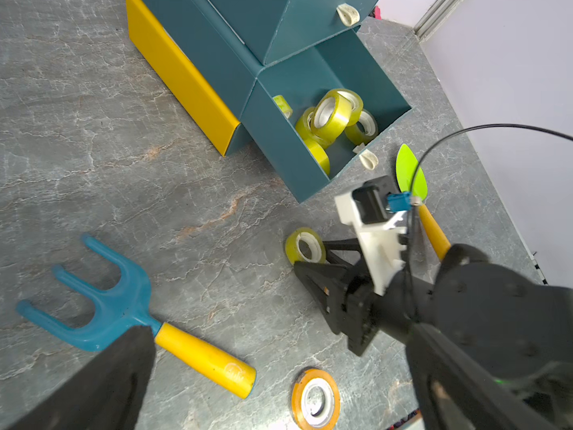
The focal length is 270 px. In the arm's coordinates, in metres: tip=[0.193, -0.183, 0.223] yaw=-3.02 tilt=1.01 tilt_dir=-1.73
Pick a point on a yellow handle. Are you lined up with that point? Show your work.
Yellow handle: pixel (205, 359)
Where the gripper would land if lowered straight down: (191, 338)
Gap right in the image ≈ 0.014 m
Gap up in the image ≈ -0.016 m
Image right, in the arm's axes = (cos(yaw), sin(yaw)) = (cos(-3.02), sin(-3.02)) = (-0.993, -0.121)
Image up, in the arm's axes = (-sin(yaw), cos(yaw)) = (0.121, -0.993)
Move = gap right × image right + gap up × image up = 0.014 × (-0.993, -0.121) + (-0.016) × (0.121, -0.993) = (-0.016, 0.014) m
Goal = tip + move = (0.193, -0.183) + (-0.016, 0.014) = (0.177, -0.169) m
Length of the move = √((-0.016)² + 0.014²) = 0.021 m
Lined up (within 0.02 m)? 0.021 ≥ 0.02, so no
